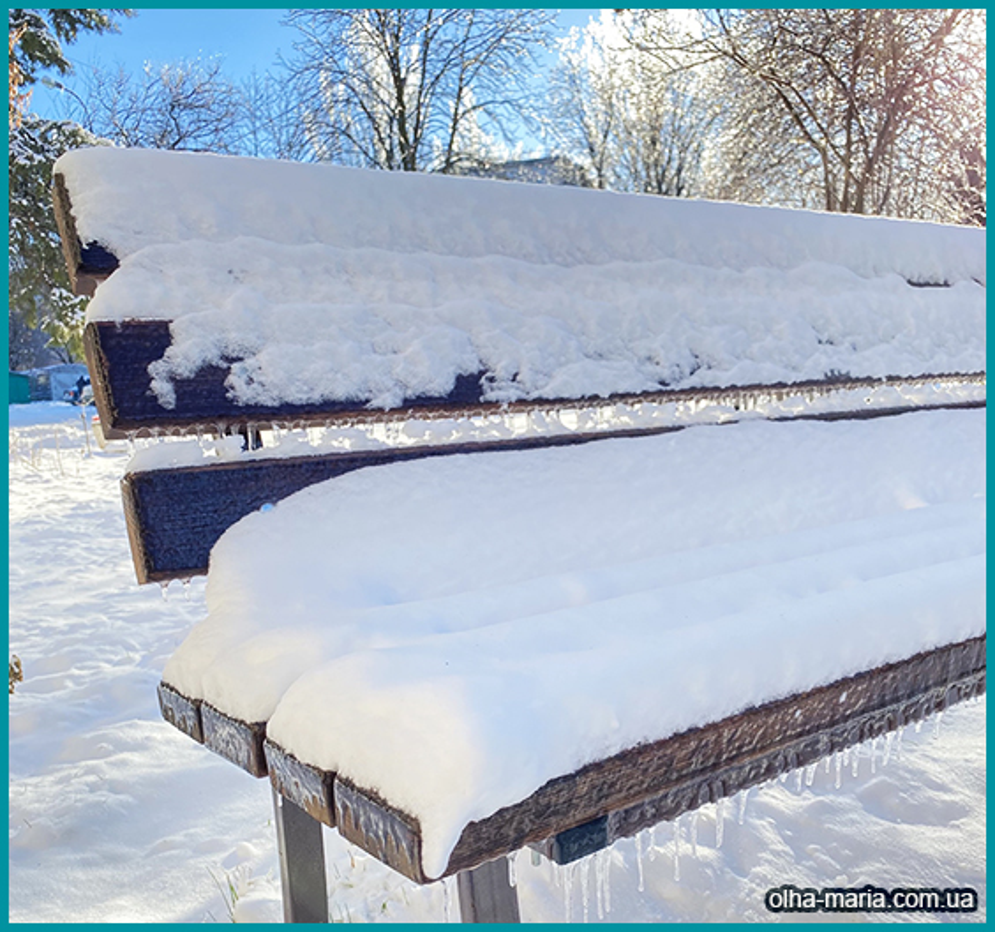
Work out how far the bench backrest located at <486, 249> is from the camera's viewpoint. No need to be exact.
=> about 155 centimeters
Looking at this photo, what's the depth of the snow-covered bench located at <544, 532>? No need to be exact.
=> about 149 centimeters
